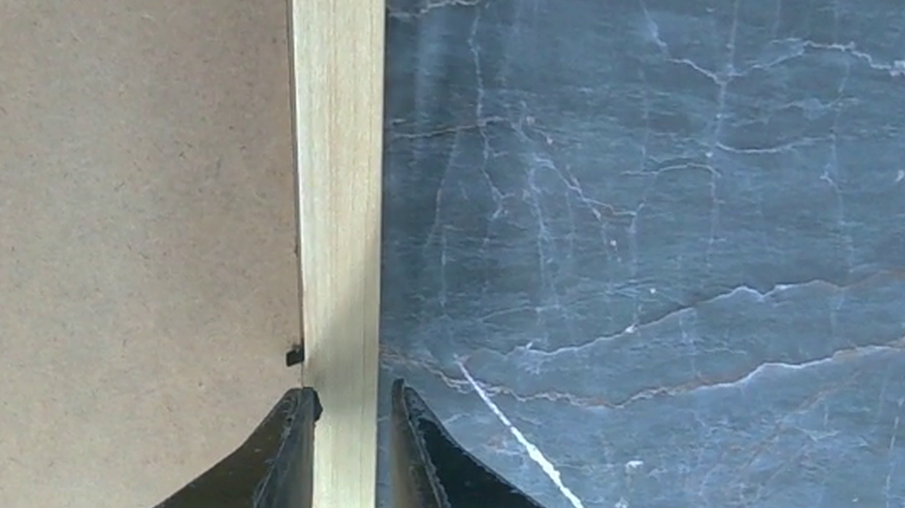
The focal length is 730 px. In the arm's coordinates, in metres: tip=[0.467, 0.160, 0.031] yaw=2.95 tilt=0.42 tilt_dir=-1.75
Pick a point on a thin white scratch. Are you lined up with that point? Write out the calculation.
Thin white scratch: at (532, 451)
Spot straight below the gripper: (351, 372)
Error right in the picture ≈ 0.044 m
Error up in the picture ≈ -0.027 m
Picture right, in the arm's axes = (cos(yaw), sin(yaw)) = (cos(2.95), sin(2.95)) = (-0.982, 0.190)
Picture up, in the arm's axes = (-sin(yaw), cos(yaw)) = (-0.190, -0.982)
Move = error right × picture right + error up × picture up = 0.044 × (-0.982, 0.190) + (-0.027) × (-0.190, -0.982) = (-0.038, 0.035) m
Target = tip + move = (0.467, 0.160) + (-0.038, 0.035) = (0.429, 0.195) m
Distance to move = √((-0.038)² + 0.035²) = 0.052 m
Lined up (within 0.02 m)? 0.052 ≥ 0.02, so no
